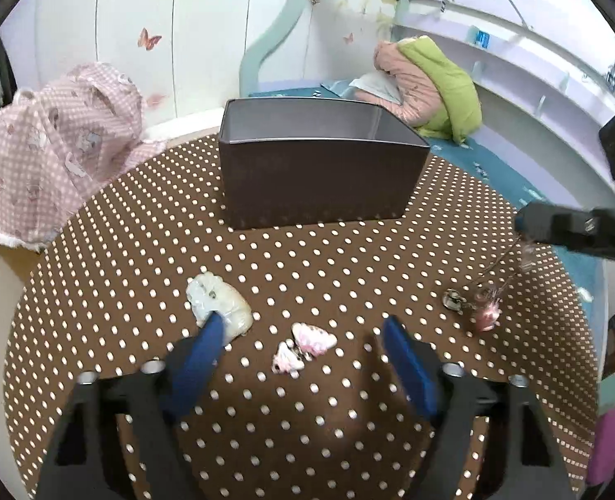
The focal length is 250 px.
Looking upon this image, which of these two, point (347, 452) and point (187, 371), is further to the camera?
point (347, 452)

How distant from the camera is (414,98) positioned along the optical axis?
1.00m

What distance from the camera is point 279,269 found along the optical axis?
15.8 cm

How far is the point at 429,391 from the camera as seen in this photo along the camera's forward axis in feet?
0.21

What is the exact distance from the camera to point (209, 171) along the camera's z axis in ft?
0.73

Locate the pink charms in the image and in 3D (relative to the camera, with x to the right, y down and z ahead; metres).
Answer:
(304, 347), at (-0.001, 0.049, 0.121)

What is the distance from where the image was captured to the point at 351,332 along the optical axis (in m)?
0.14

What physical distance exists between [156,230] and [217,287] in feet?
0.27

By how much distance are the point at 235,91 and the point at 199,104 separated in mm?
220

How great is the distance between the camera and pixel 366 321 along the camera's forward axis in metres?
0.14

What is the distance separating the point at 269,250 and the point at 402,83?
1.31m

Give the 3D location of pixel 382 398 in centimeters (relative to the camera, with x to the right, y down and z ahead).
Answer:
(3.8, 7.6, 10.9)

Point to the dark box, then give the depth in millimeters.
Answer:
(316, 184), 160 millimeters

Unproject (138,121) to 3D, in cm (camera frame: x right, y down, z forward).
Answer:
(-70.1, -53.9, 78.2)

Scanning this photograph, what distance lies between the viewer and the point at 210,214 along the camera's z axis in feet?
0.61

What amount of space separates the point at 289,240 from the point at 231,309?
0.07 meters

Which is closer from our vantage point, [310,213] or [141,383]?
[141,383]

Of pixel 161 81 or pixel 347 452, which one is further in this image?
pixel 161 81

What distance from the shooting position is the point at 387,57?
1.02m
